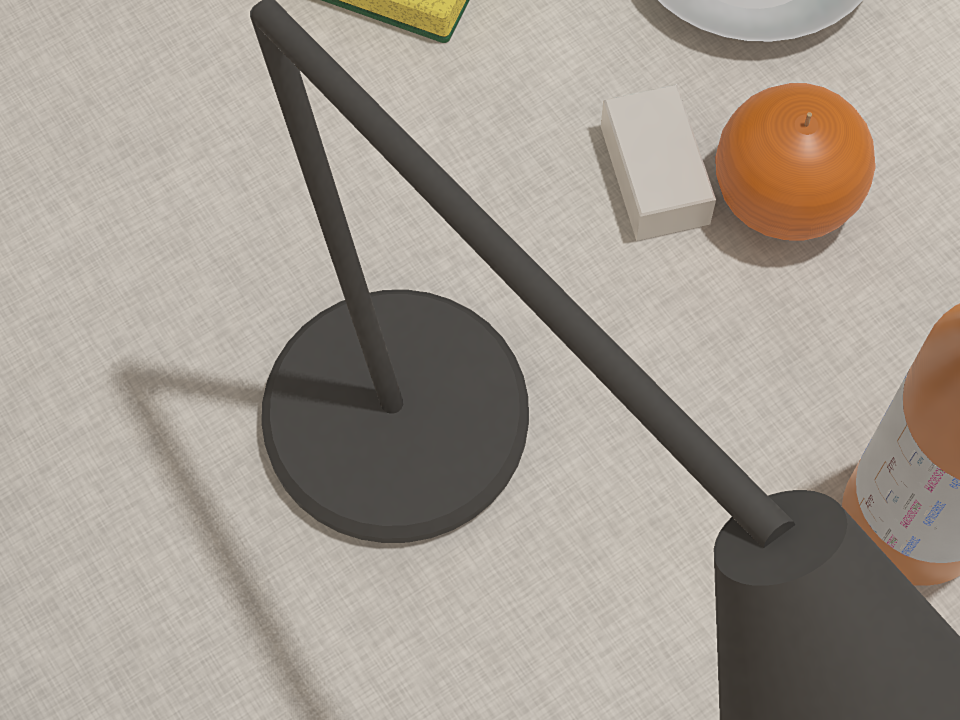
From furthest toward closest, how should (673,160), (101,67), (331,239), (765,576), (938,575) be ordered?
(101,67)
(673,160)
(938,575)
(331,239)
(765,576)

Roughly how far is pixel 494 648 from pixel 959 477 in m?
0.254

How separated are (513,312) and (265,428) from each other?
14.9 centimetres

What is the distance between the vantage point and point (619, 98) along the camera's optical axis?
3.206ft

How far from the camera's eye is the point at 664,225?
0.967m

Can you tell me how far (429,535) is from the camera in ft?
2.955

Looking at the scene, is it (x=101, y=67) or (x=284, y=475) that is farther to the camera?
(x=101, y=67)

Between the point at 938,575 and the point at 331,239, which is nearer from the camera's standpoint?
the point at 331,239

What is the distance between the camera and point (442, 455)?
909mm

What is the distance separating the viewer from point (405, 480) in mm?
904

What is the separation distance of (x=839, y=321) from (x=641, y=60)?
0.194 metres

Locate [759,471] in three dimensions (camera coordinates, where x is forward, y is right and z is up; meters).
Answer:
(0.923, 0.146, -0.058)

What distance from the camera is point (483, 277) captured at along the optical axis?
0.969 m

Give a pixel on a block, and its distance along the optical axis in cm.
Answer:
[657, 162], 96.1 cm

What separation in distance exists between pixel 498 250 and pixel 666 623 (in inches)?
14.23

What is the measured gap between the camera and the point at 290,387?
92.5 cm

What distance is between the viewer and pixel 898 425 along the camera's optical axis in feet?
2.578

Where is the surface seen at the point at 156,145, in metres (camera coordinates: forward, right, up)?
(1.004, -0.183, 0.122)
